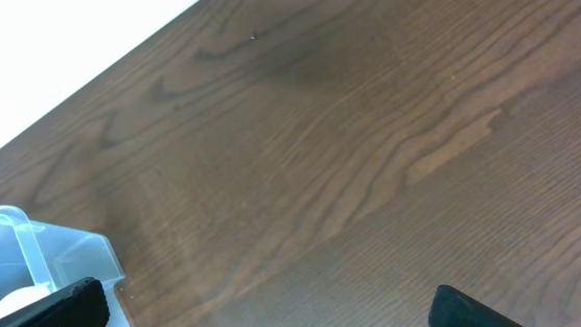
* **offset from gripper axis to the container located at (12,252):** Left by 27.1 cm and down by 14.3 cm
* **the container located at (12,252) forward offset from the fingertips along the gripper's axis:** 22.5 cm
